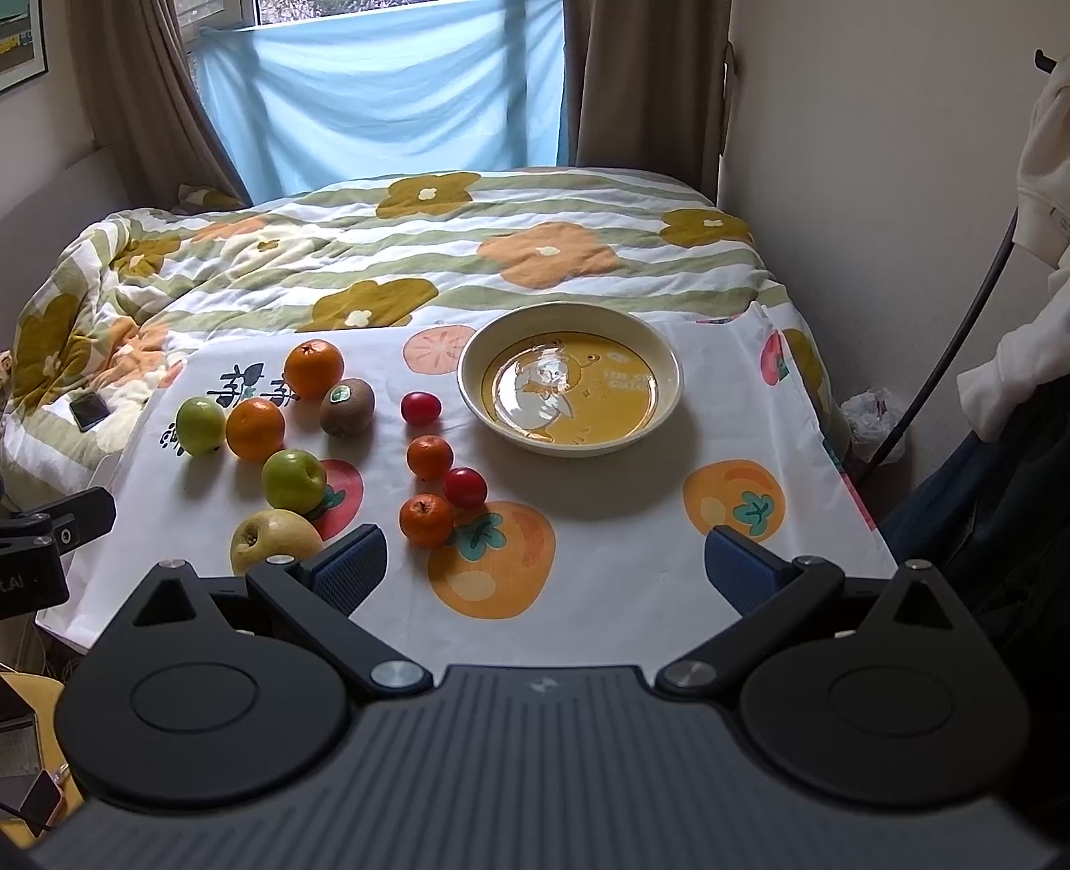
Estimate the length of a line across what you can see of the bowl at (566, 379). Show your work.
True span ≈ 19.7 cm
Edges: (458, 380), (682, 380)
Apparent span = 682 - 458 = 224 px
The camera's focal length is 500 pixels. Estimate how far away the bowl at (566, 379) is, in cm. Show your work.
Depth = focal length × true span / apparent span = 500 × 19.7 / 224 = 44.0 cm
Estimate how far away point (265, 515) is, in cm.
30.1
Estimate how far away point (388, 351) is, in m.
0.514
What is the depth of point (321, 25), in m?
1.155
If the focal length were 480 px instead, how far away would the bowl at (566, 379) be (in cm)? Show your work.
Depth = focal length × true span / apparent span = 480 × 19.7 / 224 = 42.2 cm
